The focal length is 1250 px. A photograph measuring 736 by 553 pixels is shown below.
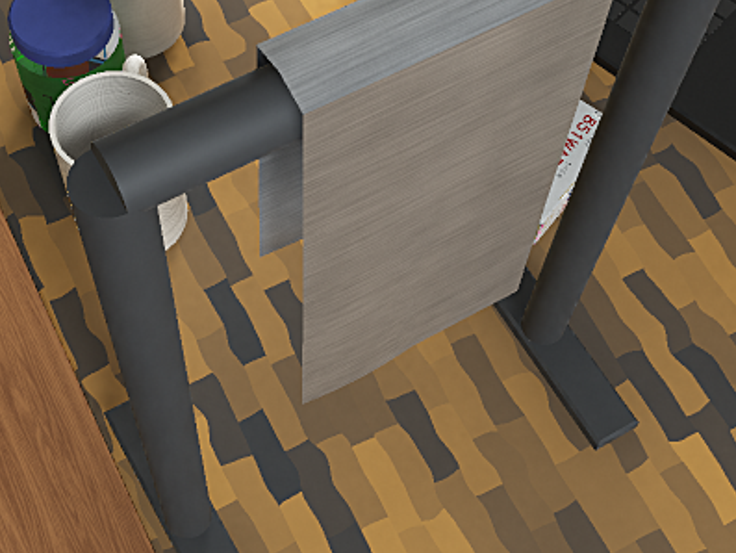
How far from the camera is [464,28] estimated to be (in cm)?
40.4

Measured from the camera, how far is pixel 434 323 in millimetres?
597

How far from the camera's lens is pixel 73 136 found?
29.60 inches

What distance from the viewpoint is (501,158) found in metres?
0.489

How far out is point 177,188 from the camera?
385mm

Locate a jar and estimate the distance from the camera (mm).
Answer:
(62,38), 749 mm

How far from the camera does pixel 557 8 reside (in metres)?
0.418

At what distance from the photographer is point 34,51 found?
0.745 metres

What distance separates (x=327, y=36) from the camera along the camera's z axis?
39.7cm
